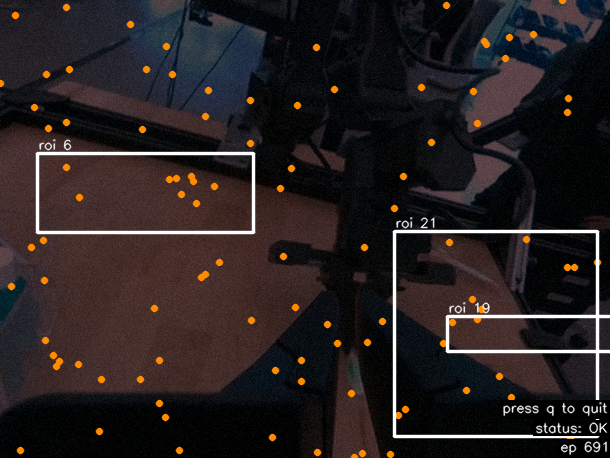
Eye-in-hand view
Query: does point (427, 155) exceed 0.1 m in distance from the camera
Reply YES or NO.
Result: YES
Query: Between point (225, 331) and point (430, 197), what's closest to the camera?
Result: point (225, 331)
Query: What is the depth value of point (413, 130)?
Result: approximately 0.332 m
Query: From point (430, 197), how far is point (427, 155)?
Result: approximately 0.373 m
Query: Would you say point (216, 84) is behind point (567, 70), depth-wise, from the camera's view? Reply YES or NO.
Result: YES
